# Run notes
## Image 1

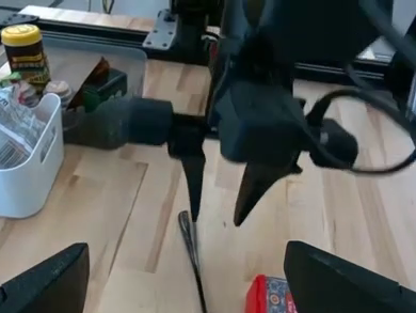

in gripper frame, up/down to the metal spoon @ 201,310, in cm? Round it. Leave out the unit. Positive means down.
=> 15
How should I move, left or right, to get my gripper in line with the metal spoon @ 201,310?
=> right
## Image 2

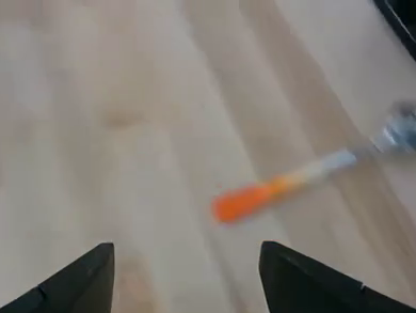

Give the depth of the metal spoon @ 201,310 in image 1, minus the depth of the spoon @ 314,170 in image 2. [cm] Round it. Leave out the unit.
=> 9
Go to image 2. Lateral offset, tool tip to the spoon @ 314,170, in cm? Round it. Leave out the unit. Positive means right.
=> 10
